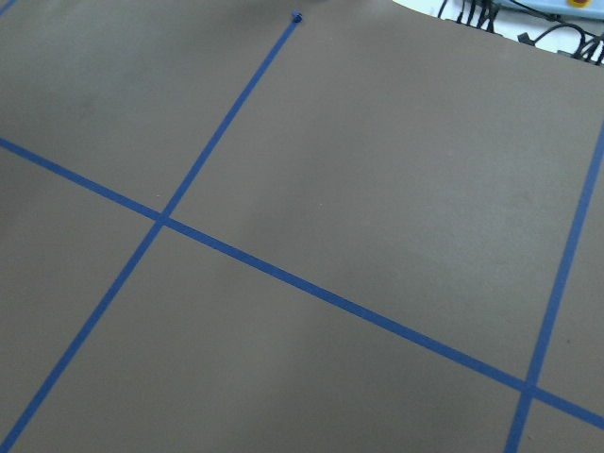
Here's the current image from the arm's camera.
pixel (31, 352) camera distance: 17 inches
straight-line distance pixel (69, 325) to pixel (375, 291): 12 inches
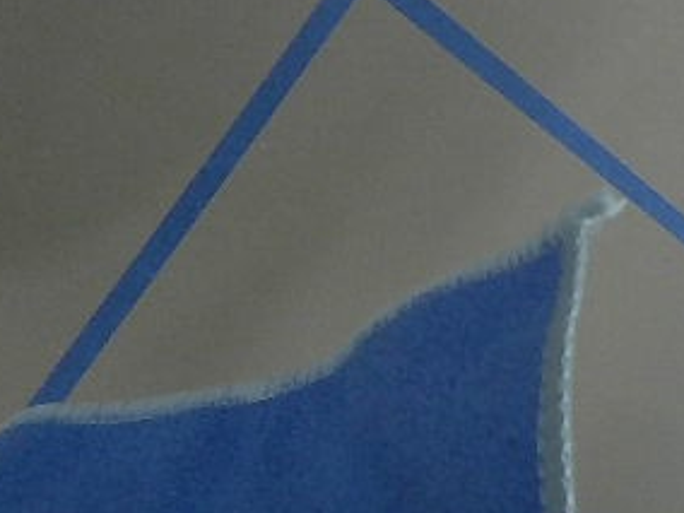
pixel (3, 155) camera distance: 14 inches
straight-line distance pixel (179, 256) to pixel (429, 46): 5 inches
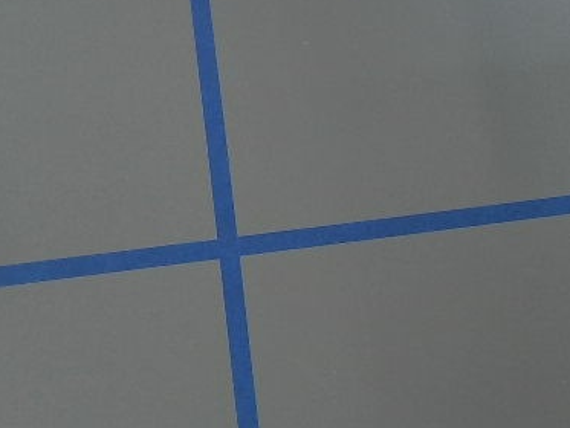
pixel (101, 64) camera distance: 15 inches
straight-line distance pixel (503, 197) to pixel (139, 101): 8 inches
